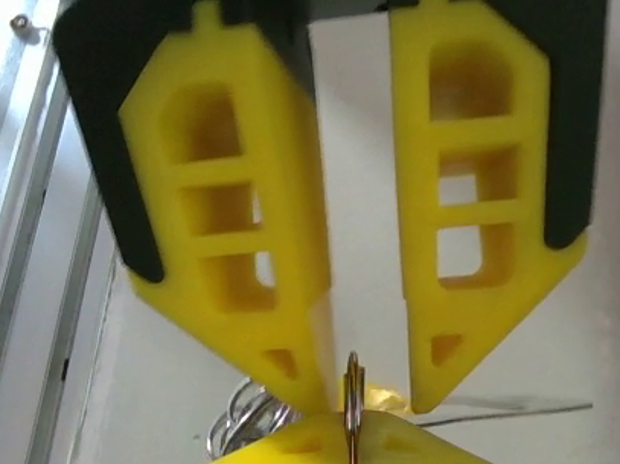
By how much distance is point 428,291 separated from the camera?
0.275ft

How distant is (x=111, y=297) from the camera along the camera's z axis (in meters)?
0.297

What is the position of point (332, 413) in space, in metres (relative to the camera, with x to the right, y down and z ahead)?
(0.003, 0.027, 0.089)

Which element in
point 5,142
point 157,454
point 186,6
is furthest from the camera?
point 5,142

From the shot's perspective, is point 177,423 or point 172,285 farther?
point 177,423

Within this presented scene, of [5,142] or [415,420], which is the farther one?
[5,142]

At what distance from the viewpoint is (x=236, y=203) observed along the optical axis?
9.4 cm

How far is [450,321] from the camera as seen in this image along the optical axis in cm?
8.6

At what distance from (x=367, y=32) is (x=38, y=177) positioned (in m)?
0.197

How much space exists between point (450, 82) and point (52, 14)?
1.066ft

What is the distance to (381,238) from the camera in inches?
12.18

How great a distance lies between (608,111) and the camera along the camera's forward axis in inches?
13.25

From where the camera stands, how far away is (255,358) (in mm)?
91

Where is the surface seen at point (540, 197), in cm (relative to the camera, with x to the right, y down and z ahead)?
(3.1, -0.5, 7.8)

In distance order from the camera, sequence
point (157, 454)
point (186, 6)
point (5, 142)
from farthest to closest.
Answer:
point (5, 142)
point (157, 454)
point (186, 6)

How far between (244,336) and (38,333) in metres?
0.235

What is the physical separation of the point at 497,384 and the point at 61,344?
0.210m

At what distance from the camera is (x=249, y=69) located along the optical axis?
77 mm

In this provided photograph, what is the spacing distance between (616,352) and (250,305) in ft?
0.871

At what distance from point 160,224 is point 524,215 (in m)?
0.050

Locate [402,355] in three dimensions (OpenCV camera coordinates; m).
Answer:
(0.046, 0.060, 0.291)

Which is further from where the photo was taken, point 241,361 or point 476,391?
point 476,391

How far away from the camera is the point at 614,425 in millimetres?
282
